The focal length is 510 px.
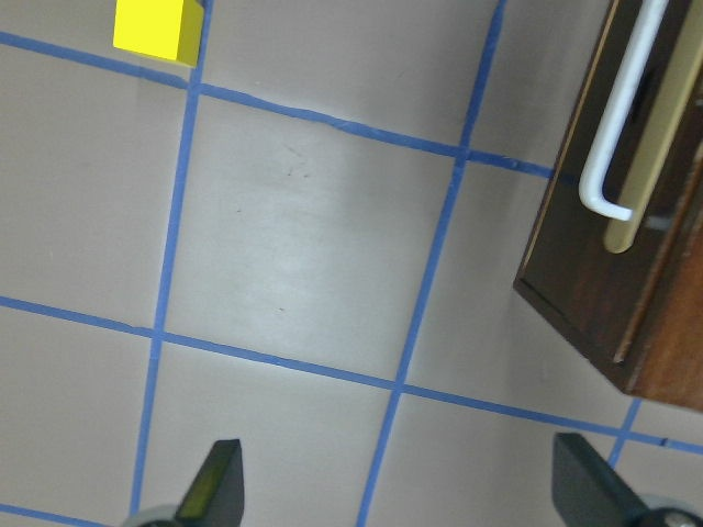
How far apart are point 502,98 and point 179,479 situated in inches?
19.48

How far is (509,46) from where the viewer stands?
0.432m

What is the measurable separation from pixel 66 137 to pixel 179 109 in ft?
0.343

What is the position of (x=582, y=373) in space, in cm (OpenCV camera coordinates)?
(22.8, 10.8, 50.8)

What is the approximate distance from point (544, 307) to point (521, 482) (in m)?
0.239

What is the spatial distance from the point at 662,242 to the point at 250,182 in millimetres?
325

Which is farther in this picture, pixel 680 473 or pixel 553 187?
pixel 680 473

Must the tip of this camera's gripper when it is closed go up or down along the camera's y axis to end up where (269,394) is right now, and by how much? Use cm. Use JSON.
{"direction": "down", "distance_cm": 7.3}

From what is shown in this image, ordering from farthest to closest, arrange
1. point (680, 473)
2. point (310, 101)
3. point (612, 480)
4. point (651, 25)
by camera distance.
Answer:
point (680, 473)
point (310, 101)
point (651, 25)
point (612, 480)

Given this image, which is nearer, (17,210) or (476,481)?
(17,210)

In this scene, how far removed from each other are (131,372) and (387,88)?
36.7cm

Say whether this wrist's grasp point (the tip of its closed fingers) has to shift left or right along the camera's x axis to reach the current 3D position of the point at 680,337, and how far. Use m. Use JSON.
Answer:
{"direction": "right", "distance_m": 0.161}

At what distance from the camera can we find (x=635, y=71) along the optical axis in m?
0.290

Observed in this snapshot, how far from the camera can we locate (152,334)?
49.6 centimetres

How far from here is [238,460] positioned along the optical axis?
141 millimetres

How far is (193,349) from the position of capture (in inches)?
19.70

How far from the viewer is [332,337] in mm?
497

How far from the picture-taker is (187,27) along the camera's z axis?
397 mm

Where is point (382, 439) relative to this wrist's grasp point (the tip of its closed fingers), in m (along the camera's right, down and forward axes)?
(0.017, 0.123, 0.366)

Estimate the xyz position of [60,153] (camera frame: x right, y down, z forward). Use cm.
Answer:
(-26.1, -10.0, 45.2)

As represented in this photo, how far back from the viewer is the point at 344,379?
1.673ft

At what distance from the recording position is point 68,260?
47.7 centimetres

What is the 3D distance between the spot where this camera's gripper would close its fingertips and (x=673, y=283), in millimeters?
192

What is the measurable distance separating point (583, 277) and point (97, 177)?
41.3 cm

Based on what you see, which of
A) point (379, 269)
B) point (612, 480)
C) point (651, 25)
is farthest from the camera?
point (379, 269)

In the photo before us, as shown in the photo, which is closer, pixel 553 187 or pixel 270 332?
pixel 553 187

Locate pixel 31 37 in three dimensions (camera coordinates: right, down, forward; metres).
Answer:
(-0.273, -0.193, 0.428)
